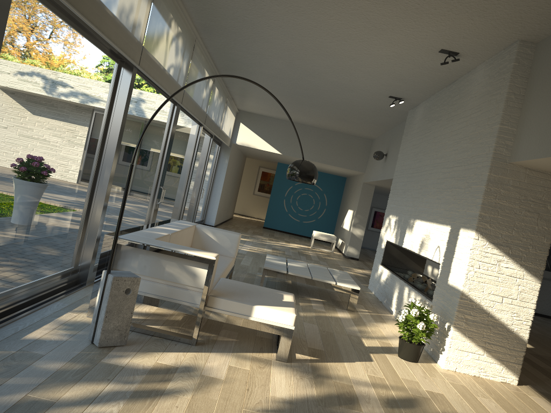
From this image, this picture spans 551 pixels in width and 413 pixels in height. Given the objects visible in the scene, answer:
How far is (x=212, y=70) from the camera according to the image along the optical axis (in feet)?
25.6

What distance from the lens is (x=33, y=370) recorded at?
102 inches

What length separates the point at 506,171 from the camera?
14.1ft

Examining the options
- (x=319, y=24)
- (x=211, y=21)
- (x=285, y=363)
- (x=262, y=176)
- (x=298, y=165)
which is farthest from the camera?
(x=262, y=176)

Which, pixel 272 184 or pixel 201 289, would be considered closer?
pixel 201 289

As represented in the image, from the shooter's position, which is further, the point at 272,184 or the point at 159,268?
the point at 272,184

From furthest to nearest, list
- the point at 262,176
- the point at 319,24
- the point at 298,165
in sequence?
the point at 262,176, the point at 319,24, the point at 298,165

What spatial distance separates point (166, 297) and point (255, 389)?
3.35ft

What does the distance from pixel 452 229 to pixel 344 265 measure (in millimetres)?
5630

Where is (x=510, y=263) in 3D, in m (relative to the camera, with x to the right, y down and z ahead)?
(2.13, 0.57, 4.31)

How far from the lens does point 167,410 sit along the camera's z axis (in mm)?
2488

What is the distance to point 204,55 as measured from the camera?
6979 mm

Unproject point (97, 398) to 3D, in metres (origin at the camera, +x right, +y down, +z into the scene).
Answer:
(-0.91, 1.02, 2.44)

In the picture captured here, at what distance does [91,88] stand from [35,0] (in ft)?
3.49

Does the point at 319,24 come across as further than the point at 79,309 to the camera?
Yes

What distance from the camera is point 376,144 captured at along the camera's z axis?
37.2ft

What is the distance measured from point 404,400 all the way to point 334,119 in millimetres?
7679

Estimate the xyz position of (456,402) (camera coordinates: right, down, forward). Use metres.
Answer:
(1.35, 1.51, 3.55)

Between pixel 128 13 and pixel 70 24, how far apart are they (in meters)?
0.68

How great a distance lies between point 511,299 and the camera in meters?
4.32

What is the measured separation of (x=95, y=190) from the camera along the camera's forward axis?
440cm

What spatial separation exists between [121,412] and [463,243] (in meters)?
3.36

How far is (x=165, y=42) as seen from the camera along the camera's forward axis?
506cm
